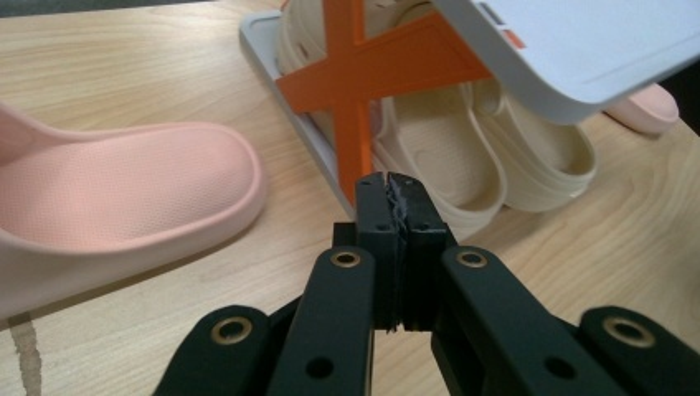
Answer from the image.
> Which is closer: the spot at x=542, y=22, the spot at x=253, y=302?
the spot at x=542, y=22
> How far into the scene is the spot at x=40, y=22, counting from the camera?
approx. 275 mm
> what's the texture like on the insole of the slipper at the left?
finely dimpled or bumpy
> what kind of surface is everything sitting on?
a light wood-grain surface
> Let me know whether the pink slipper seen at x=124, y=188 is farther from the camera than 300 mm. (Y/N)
N
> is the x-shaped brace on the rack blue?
no, it's orange
